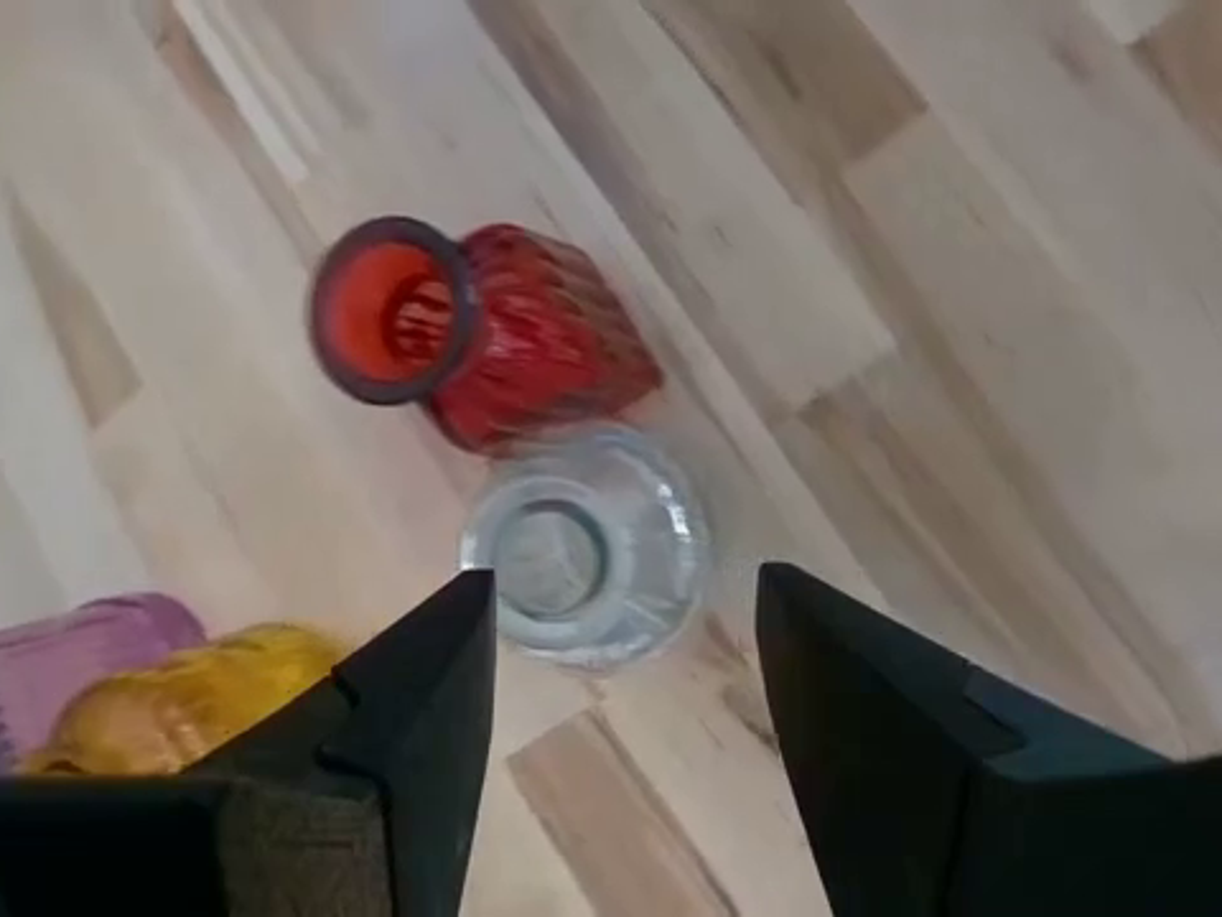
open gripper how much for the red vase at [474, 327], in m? about 0.053 meters
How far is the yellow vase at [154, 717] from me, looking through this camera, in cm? about 22.8 centimeters
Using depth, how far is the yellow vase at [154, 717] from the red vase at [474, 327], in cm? about 15.0 centimeters
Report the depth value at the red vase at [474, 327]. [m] about 0.165 meters
